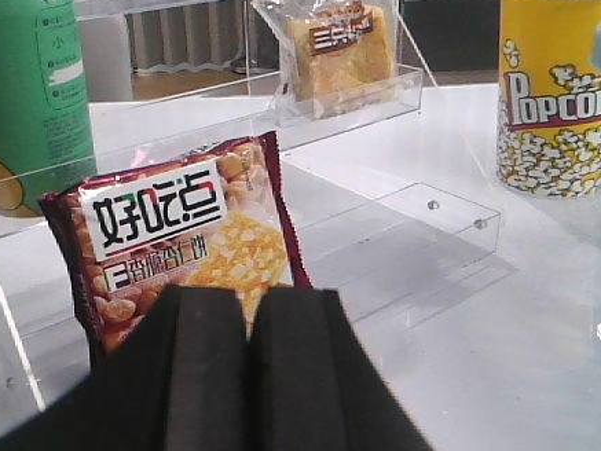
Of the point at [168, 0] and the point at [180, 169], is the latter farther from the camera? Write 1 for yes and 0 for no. 0
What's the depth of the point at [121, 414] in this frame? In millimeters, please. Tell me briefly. Close to 78 mm.
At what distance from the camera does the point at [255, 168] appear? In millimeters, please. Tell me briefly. Roughly 391 mm from the viewpoint.
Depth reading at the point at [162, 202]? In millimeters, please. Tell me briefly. Looks like 354 mm.
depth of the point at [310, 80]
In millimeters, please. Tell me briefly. Maybe 474 mm.
